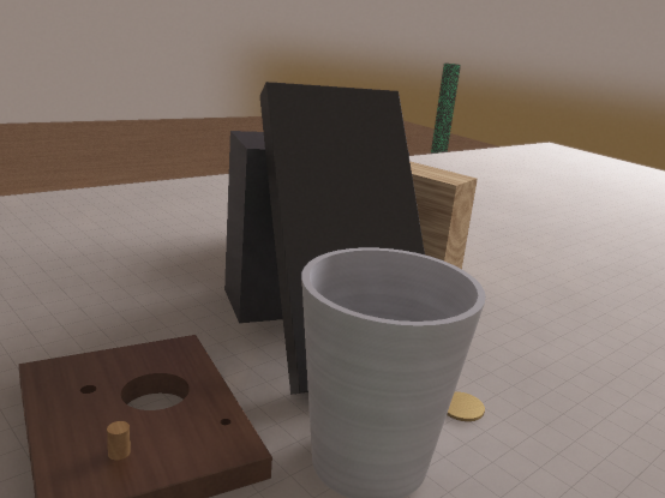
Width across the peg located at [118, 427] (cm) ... 0.8
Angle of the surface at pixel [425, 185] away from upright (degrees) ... 1
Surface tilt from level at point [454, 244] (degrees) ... 90
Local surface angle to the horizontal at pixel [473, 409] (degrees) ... 0
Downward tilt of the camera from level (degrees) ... 21
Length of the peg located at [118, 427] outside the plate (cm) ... 1.2
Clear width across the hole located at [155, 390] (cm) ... 3.0
